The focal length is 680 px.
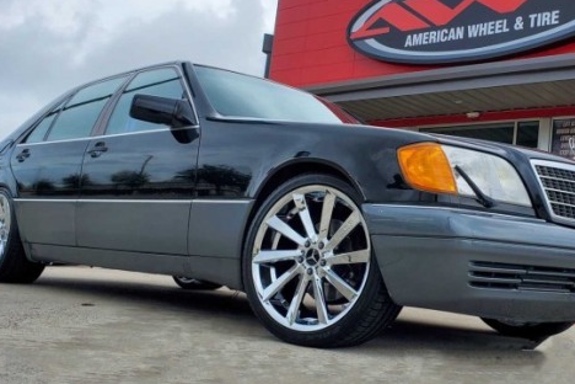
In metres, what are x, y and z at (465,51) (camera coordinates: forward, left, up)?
(11.37, -2.99, 2.37)

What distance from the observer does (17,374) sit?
7.20 feet

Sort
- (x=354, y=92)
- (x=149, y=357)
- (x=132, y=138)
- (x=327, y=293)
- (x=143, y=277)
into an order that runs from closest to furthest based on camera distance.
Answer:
(x=149, y=357) < (x=327, y=293) < (x=132, y=138) < (x=143, y=277) < (x=354, y=92)

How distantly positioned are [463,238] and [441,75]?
797cm

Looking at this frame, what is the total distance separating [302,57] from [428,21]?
2.90 meters

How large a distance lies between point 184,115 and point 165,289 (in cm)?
231

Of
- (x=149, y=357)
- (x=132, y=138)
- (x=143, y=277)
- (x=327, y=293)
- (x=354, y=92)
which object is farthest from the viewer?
(x=354, y=92)

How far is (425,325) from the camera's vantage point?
13.1ft

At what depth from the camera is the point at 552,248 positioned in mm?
2652

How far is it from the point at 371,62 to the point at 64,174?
29.7 ft

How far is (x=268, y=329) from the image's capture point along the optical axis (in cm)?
300

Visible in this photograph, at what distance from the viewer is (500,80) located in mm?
9623

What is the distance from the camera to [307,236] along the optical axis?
2987 mm

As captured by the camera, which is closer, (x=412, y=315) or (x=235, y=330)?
(x=235, y=330)

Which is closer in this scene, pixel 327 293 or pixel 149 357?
pixel 149 357

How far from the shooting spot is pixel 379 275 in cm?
271

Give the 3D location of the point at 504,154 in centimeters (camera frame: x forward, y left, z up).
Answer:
(293, -94, 16)

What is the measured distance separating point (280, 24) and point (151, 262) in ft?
37.7

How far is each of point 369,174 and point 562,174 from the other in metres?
0.93

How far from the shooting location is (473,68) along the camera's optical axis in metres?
9.73

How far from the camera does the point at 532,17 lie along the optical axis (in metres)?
10.7

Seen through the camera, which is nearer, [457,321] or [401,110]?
[457,321]

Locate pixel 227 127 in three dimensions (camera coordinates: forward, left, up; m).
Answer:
(3.51, 0.31, 0.33)
